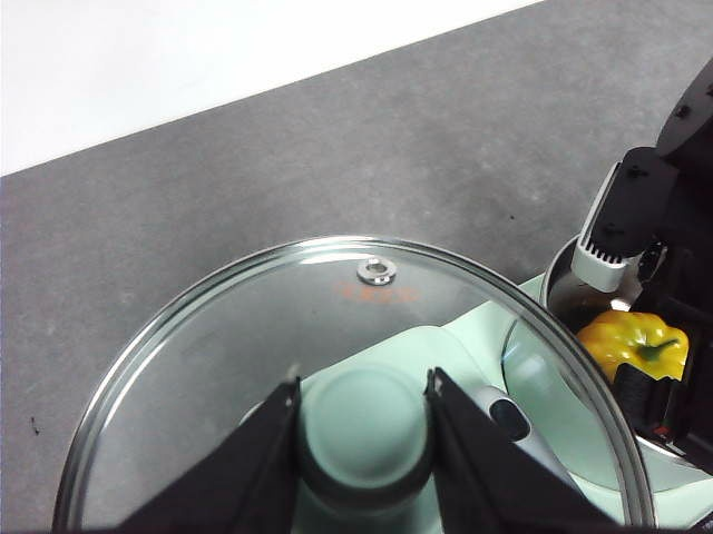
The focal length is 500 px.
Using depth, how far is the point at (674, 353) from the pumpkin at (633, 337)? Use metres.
~0.023 m
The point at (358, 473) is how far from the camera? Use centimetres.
~9.8 cm
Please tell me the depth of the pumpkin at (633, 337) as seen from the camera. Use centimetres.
~31.5 cm
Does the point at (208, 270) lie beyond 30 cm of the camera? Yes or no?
yes
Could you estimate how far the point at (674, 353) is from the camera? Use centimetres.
~30.3 cm
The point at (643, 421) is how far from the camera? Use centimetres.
~24.1 cm
